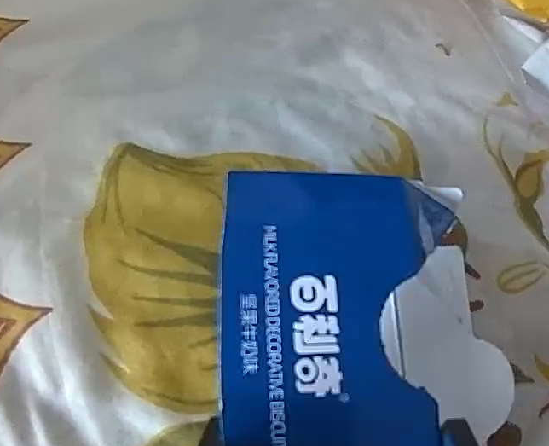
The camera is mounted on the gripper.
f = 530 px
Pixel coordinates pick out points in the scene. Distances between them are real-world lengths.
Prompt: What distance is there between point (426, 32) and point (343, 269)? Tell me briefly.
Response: Roughly 0.138 metres in a straight line.

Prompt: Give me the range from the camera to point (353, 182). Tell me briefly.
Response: The camera is 0.131 metres from point (353, 182).

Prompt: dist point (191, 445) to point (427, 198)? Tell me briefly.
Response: About 0.089 metres apart.

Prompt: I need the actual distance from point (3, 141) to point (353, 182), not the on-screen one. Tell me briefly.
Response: That's roughly 0.116 metres.

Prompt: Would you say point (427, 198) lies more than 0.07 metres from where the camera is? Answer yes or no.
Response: Yes.

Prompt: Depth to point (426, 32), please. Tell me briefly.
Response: Close to 0.208 metres.

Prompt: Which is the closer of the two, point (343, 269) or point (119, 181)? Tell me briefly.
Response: It's point (343, 269).

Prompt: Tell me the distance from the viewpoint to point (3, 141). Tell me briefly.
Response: Around 0.159 metres.

